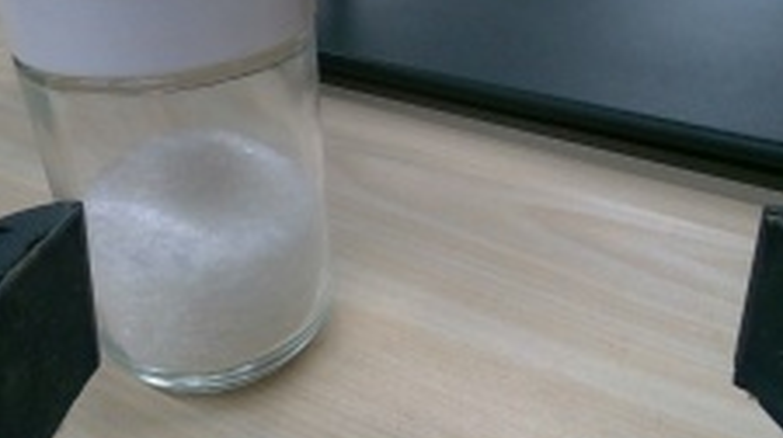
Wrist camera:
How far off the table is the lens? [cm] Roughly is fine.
It's 13 centimeters up.
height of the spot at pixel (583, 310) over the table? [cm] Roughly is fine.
It's 0 centimeters up.
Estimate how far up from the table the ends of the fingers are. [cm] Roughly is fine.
The drop is 7 centimeters.
